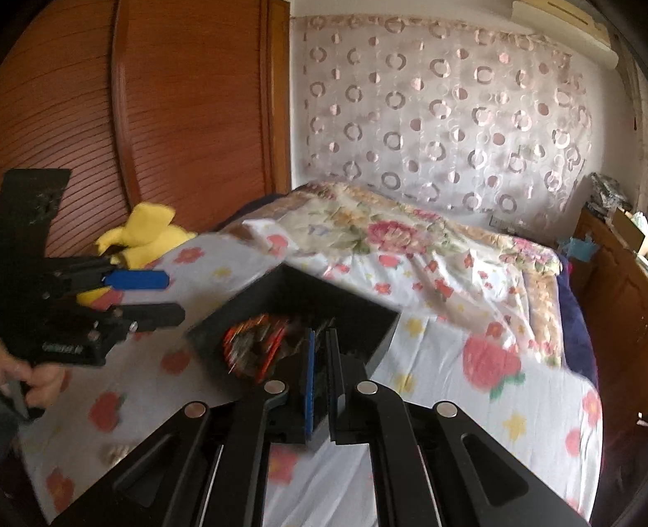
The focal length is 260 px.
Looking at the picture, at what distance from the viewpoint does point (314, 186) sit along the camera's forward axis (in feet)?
4.17

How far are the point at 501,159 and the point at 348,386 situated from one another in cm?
191.6

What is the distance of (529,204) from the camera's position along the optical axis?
4.437ft

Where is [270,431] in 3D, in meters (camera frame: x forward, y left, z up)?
(0.063, 0.016, -0.050)

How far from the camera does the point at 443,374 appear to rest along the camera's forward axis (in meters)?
0.20

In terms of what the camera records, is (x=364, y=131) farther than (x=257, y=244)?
Yes

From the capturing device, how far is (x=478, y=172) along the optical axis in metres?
1.49

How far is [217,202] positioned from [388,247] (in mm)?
712

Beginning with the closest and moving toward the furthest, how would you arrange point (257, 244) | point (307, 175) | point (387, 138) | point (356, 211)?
1. point (257, 244)
2. point (356, 211)
3. point (387, 138)
4. point (307, 175)

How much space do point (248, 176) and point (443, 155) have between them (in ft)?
4.37

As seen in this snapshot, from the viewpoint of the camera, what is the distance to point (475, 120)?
4.278 feet

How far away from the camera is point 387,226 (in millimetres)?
1034

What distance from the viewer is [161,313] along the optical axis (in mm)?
138

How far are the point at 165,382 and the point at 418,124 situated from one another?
1.91 m

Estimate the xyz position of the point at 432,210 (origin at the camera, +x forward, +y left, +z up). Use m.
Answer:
(1.811, -0.833, 0.411)

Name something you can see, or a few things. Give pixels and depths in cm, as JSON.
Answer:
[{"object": "wooden wardrobe", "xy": [156, 118], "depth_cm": 60.6}, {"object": "beads", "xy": [254, 337], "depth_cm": 21.1}]

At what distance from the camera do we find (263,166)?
117.1 centimetres

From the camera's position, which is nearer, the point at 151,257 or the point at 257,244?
the point at 151,257
